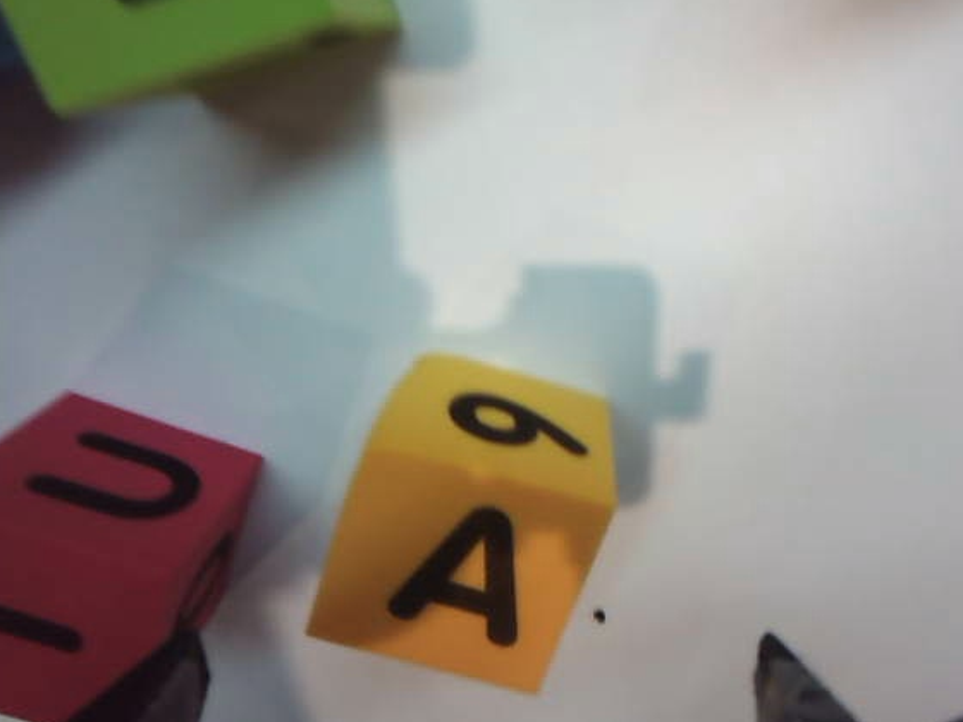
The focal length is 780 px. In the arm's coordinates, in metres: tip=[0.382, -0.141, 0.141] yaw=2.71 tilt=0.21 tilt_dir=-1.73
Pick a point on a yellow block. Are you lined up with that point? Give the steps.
Yellow block: at (465, 528)
Spot straight below the gripper: (524, 449)
Offset right in the picture ~ -0.011 m
Offset up in the picture ~ -0.014 m
Picture right, in the arm's axes = (cos(yaw), sin(yaw)) = (cos(2.71), sin(2.71)) = (-0.908, 0.418)
Picture up, in the arm's axes = (-sin(yaw), cos(yaw)) = (-0.418, -0.908)
Move = offset right * picture right + offset up * picture up = -0.011 * (-0.908, 0.418) + (-0.014) * (-0.418, -0.908) = (0.016, 0.008) m
Goal = tip + move = (0.382, -0.141) + (0.016, 0.008) = (0.398, -0.133) m
Length of the move = sqrt(0.016**2 + 0.008**2) = 0.018 m
Lined up (within 0.02 m)? 0.018 < 0.02, so yes
